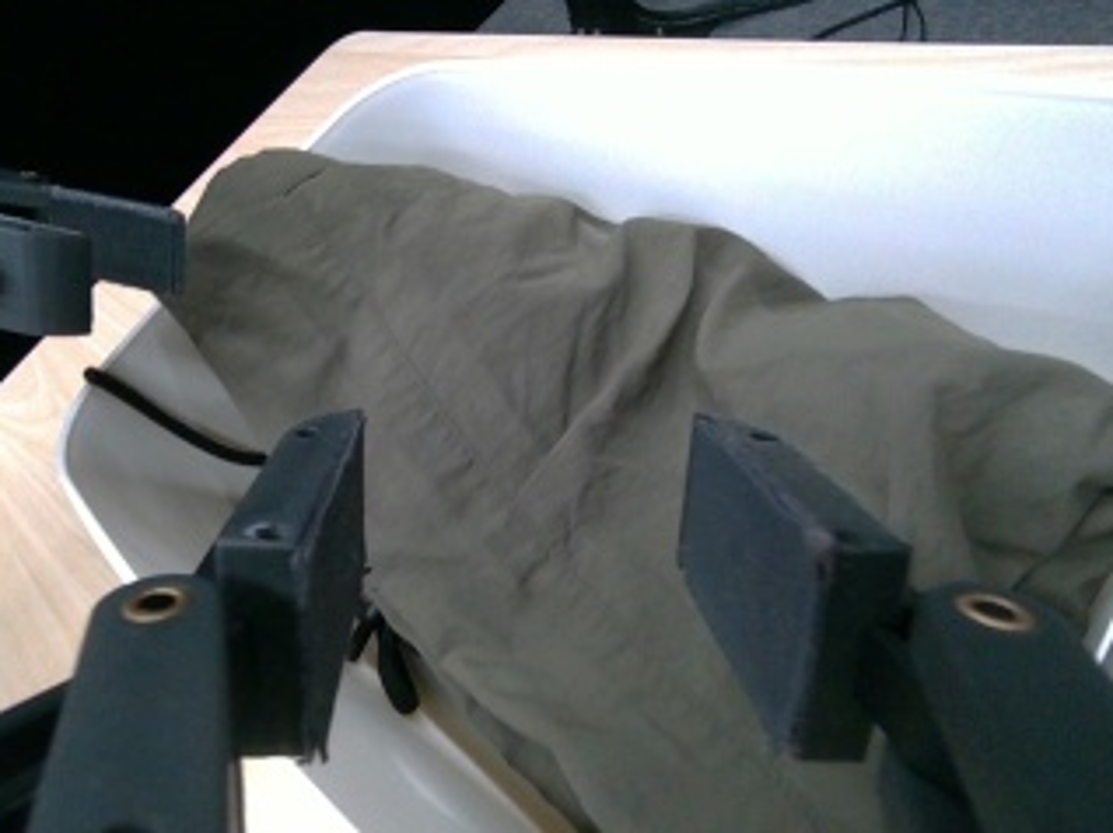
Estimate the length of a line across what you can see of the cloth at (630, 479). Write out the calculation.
Physical span: about 16.7 cm
Edges: (525, 769), (720, 233)
Span in pixels = sqrt((720 - 525)^2 + (769 - 233)^2) = 570 px
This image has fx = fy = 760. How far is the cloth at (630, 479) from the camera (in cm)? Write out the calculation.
Depth = focal length * physical span / span in pixels = 760 * 16.7 / 570 = 22.3 cm
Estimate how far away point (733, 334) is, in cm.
21.8
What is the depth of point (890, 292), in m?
0.219
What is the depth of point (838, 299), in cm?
21.9
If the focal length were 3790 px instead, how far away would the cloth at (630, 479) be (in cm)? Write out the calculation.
Depth = focal length * physical span / span in pixels = 3790 * 16.7 / 570 = 111.0 cm
